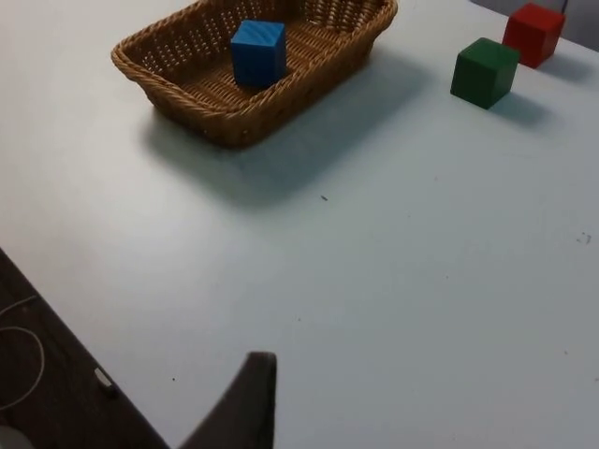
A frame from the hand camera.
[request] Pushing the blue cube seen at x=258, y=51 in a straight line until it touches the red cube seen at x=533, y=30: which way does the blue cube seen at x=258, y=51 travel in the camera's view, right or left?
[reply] right
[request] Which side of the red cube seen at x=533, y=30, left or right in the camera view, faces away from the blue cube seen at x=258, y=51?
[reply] right
